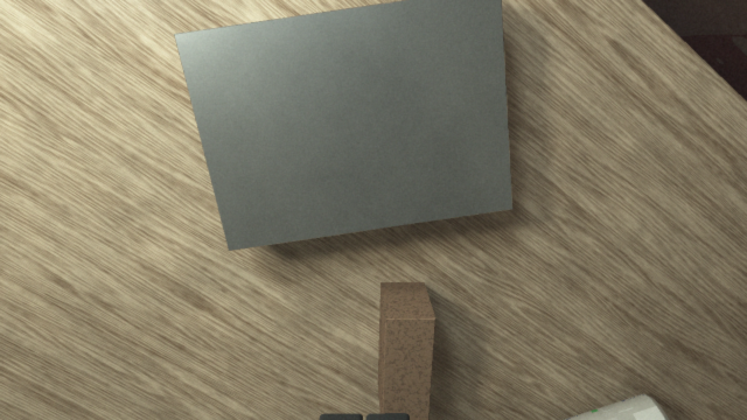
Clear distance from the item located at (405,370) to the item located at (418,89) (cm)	8 cm
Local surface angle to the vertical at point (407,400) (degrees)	90 degrees
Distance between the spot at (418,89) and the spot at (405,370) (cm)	26 cm
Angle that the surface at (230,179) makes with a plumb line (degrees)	90 degrees
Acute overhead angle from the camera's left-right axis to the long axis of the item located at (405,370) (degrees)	89 degrees
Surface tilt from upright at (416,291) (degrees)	0 degrees
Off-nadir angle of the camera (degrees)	18 degrees
